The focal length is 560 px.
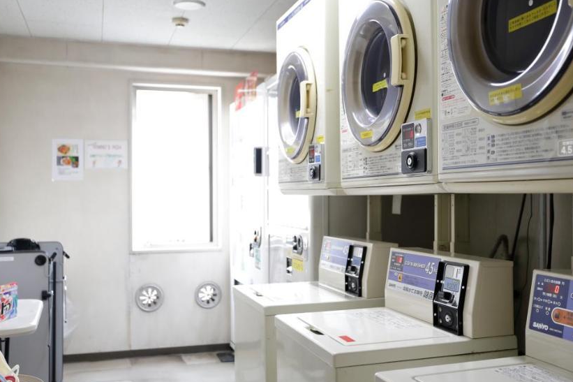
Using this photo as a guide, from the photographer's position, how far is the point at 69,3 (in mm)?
3852

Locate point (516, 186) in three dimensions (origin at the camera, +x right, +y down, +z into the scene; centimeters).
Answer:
(54, -1, 131)

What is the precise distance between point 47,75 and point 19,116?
1.40ft

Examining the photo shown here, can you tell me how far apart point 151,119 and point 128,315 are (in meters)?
1.80

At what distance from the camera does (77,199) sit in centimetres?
488

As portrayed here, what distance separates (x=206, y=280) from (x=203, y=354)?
0.67 m

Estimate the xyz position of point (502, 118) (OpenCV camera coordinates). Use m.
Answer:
(0.50, -0.17, 1.30)

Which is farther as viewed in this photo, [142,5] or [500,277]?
[142,5]

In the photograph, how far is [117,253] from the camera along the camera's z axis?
196 inches

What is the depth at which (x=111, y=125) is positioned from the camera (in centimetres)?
497

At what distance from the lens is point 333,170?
2.38 meters

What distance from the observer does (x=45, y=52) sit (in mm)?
4763

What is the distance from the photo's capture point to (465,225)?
6.97 ft

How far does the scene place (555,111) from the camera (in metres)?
1.16

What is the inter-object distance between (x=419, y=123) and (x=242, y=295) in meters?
1.19

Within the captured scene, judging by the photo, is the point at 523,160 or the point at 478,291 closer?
the point at 523,160

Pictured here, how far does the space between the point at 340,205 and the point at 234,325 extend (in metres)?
0.79

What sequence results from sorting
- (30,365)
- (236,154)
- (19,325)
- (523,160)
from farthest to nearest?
(236,154), (30,365), (19,325), (523,160)

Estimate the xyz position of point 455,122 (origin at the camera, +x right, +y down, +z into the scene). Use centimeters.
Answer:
(46, -18, 150)

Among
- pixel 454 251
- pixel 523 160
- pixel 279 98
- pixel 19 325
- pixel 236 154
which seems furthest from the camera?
pixel 236 154

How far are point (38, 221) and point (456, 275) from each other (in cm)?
404

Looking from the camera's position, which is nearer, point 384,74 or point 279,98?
point 384,74

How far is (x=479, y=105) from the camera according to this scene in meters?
1.38
